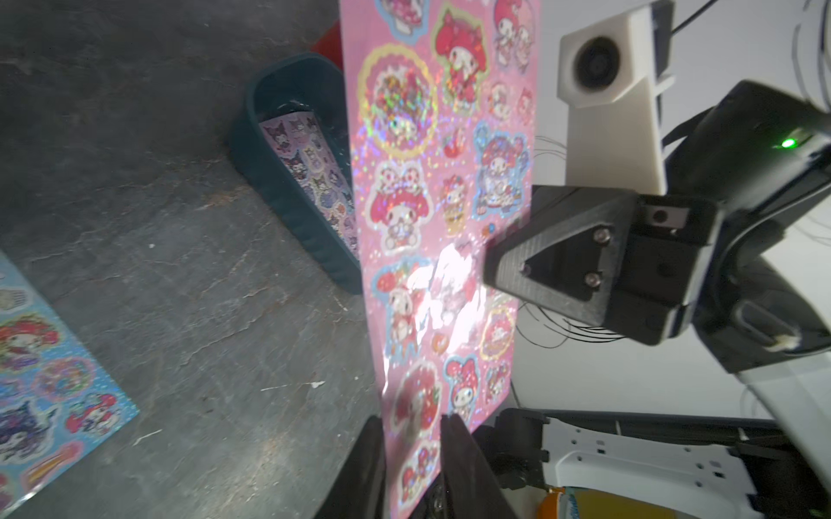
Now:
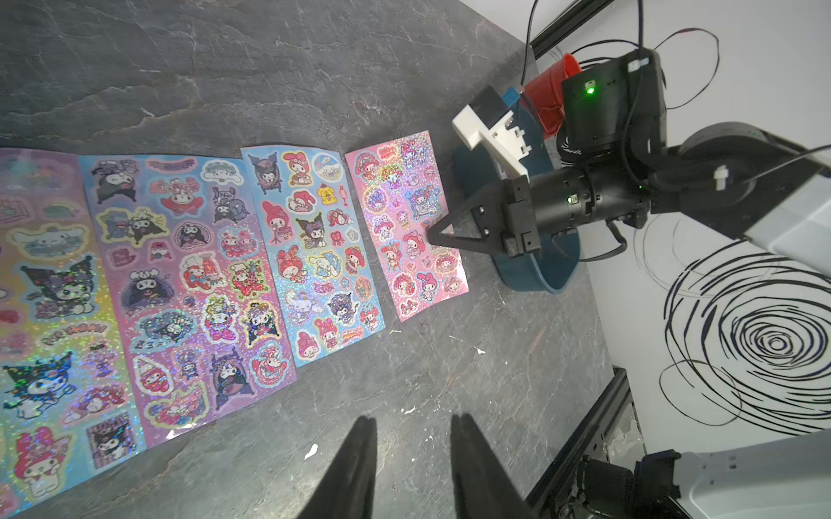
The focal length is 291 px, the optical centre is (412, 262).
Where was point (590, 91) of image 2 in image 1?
moved
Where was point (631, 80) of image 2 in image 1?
moved
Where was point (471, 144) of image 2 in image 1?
moved
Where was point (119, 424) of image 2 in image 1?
out of view
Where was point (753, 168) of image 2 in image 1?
moved
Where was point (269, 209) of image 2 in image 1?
out of view
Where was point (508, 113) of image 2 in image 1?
moved
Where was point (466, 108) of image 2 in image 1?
moved
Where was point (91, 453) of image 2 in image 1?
out of view
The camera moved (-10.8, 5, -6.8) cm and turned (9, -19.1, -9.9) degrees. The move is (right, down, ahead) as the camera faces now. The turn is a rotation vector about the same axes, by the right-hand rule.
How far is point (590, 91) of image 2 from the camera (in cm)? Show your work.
Match in image 1: it moved, so can't triangulate
Depth ≈ 23.8 cm
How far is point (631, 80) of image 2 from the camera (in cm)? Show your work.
Match in image 1: it moved, so can't triangulate
Depth ≈ 22.7 cm
